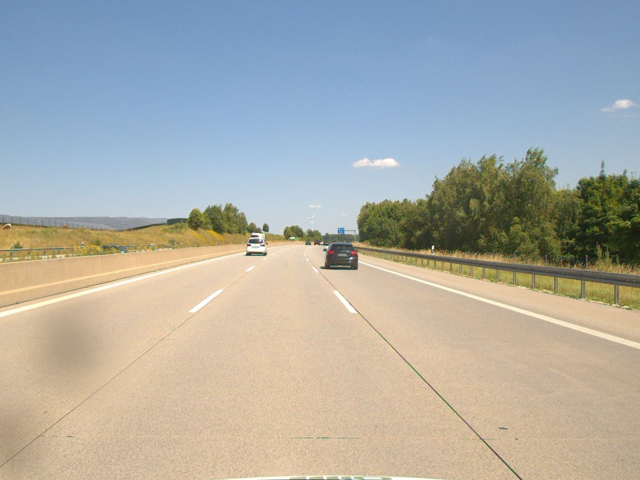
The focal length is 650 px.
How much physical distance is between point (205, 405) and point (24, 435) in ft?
5.18

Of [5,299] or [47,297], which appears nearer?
[5,299]

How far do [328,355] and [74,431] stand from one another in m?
4.08

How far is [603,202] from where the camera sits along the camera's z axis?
2586 inches

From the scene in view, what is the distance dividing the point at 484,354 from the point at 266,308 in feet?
21.2

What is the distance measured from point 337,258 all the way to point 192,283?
43.8 ft

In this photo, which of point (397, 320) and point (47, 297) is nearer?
point (397, 320)

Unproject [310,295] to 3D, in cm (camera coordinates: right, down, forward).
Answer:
(-26, 145, 1794)

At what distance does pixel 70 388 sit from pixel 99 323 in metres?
5.07

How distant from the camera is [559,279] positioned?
24.0 metres

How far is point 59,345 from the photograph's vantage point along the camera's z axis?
9.17 metres

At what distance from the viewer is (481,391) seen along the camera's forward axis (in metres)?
6.69

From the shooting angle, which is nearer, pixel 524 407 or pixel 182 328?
pixel 524 407

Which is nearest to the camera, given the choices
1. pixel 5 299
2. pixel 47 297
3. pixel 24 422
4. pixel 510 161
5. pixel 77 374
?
pixel 24 422

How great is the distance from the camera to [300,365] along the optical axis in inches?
308

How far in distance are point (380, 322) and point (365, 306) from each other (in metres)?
2.92

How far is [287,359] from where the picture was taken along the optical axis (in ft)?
27.0

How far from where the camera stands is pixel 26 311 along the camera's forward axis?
1302 cm

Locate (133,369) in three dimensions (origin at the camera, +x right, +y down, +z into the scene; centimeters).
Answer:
(-218, 144, 750)

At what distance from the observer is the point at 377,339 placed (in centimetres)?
1009

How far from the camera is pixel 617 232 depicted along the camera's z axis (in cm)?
5356

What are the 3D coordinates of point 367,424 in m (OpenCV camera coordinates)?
(0.39, 1.48, 5.43)

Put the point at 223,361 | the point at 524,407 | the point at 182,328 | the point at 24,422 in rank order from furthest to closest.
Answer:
1. the point at 182,328
2. the point at 223,361
3. the point at 524,407
4. the point at 24,422
